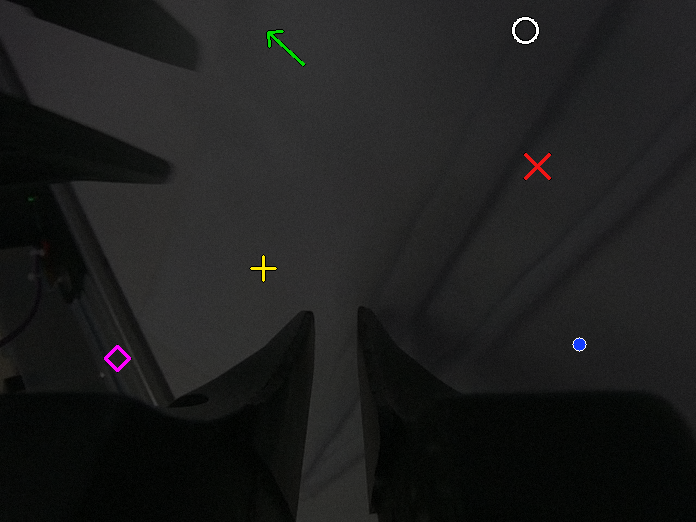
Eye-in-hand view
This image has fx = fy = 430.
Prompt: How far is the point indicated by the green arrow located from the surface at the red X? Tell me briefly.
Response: Best guess: 13 cm.

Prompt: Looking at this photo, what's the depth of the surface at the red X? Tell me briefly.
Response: Maybe 12 cm.

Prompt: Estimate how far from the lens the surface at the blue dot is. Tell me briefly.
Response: 12 cm.

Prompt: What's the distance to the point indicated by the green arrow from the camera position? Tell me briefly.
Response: I'd estimate 18 cm.

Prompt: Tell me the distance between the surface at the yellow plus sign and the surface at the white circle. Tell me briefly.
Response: Somewhere around 15 cm.

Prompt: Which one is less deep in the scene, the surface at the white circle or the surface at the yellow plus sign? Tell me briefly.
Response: It's the surface at the white circle.

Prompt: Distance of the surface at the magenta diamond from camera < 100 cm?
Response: Yes.

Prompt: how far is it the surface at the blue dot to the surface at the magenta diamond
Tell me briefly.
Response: approx 40 cm

